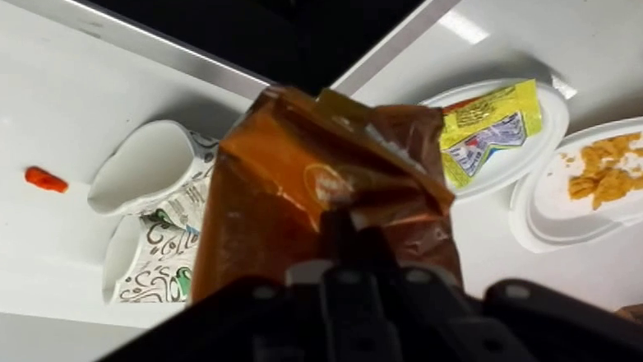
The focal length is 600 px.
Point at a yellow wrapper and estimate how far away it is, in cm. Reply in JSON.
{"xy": [492, 121], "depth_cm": 40.6}
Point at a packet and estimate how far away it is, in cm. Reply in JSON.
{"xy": [325, 154], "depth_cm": 16.5}
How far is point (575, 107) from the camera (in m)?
0.43
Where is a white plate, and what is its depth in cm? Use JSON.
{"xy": [511, 162], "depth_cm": 45.2}
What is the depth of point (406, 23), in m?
0.34
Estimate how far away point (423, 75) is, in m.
0.38
